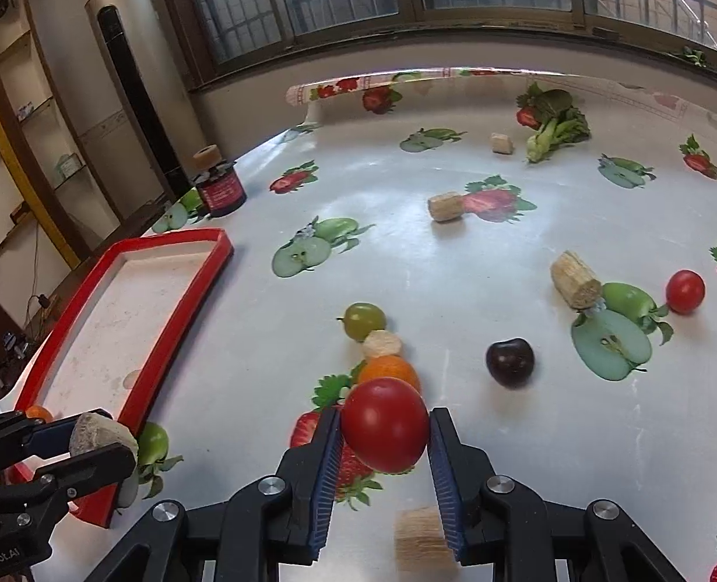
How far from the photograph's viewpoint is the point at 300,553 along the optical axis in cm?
6.1

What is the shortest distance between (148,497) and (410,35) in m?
1.45

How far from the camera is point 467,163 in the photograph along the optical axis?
1.292 feet

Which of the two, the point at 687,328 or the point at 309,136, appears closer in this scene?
the point at 687,328

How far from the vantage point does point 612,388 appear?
16.8cm

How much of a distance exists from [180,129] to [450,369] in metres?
2.05

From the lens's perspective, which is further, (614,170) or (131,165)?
(131,165)

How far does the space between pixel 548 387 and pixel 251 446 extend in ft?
0.60

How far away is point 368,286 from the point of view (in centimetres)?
27.8

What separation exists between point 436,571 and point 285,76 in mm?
1820

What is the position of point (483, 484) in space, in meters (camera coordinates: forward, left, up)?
(0.075, -0.030, -0.047)

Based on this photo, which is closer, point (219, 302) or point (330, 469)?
point (330, 469)

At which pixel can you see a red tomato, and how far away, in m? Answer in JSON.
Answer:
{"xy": [385, 424], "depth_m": 0.104}

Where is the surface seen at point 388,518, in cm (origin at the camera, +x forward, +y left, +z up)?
(15.4, -1.4, -11.4)

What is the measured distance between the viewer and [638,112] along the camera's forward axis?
0.36m

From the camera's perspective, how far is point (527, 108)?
45.2cm

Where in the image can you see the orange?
(389, 371)

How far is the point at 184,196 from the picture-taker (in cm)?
47.9

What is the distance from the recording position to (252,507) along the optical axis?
0.220 ft
